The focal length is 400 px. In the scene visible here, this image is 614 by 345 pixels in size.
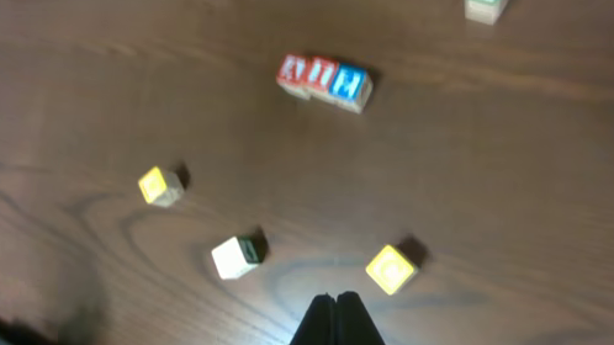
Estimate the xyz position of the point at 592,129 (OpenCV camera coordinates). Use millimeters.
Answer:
(238, -35, 317)

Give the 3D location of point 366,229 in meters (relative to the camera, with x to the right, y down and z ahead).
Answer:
(0.057, 0.054, 0.373)

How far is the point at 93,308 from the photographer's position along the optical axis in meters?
0.481

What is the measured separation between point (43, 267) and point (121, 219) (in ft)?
0.443

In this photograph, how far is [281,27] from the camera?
469 mm

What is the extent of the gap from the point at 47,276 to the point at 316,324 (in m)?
0.565

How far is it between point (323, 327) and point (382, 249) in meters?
0.299

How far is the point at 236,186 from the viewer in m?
0.441

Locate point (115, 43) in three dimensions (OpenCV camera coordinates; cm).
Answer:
(-26.7, -18.0, 57.5)

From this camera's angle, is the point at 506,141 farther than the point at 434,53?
No

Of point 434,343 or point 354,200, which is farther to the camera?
point 354,200

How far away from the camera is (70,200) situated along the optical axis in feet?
1.760

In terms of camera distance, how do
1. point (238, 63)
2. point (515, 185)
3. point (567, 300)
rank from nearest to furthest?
point (567, 300) → point (515, 185) → point (238, 63)

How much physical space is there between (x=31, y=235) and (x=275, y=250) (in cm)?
36.5

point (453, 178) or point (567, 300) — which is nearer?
point (567, 300)

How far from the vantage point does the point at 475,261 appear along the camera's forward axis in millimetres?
329

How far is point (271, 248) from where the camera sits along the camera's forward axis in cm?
40.7

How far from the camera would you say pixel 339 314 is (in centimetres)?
7.9

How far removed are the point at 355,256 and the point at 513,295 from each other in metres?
0.137

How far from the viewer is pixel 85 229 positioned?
1.687 feet

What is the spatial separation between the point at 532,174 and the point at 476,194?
0.048 metres

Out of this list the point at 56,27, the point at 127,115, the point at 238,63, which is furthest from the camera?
the point at 56,27

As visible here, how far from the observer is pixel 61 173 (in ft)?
1.822
